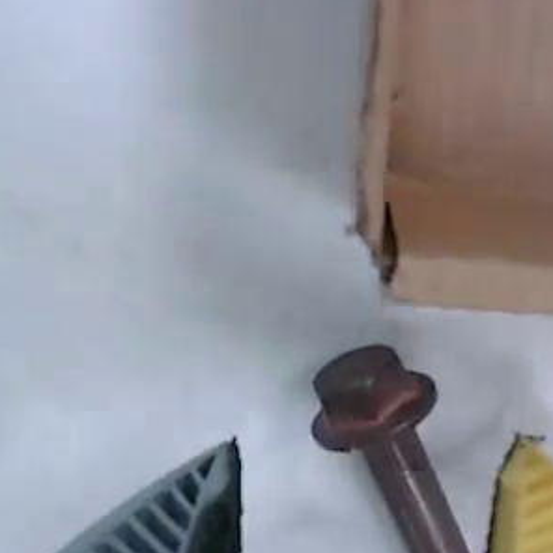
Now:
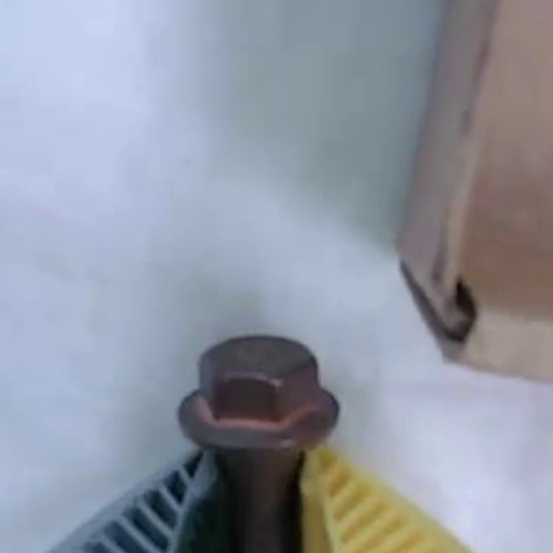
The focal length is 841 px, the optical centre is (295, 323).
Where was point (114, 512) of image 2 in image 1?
moved
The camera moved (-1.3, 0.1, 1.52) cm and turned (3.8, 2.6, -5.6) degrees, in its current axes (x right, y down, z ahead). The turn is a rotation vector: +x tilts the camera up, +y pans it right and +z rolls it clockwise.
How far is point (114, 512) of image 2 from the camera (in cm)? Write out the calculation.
Match in image 1: it moved, so can't triangulate
Depth ≈ 10.5 cm
